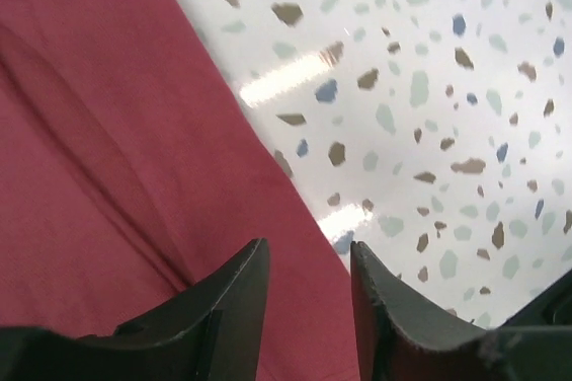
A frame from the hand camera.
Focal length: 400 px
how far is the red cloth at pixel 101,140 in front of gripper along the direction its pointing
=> around 8.2 centimeters
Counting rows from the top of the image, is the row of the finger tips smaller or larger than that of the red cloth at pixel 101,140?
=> larger
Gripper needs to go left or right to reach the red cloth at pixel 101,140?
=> left
